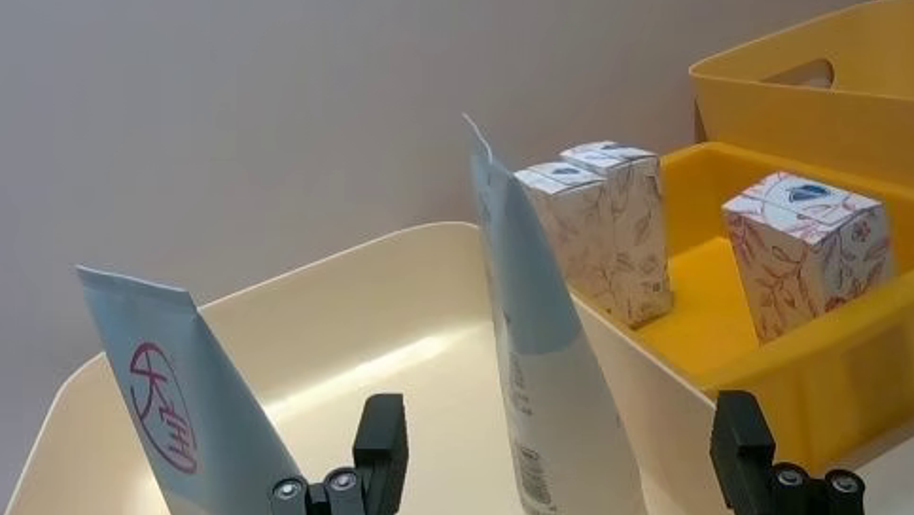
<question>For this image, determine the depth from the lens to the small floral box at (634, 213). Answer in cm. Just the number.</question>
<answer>42.1</answer>
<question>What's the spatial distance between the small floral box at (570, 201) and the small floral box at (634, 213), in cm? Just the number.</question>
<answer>4.5</answer>
